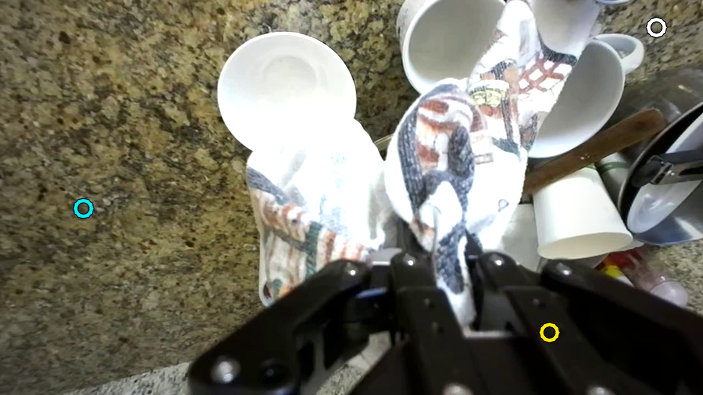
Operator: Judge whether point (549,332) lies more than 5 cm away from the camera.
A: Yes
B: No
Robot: A
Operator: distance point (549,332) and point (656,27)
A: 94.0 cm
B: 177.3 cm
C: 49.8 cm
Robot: C
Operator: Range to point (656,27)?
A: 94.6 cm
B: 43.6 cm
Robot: B
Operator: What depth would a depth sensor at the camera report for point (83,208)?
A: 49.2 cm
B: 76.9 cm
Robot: A
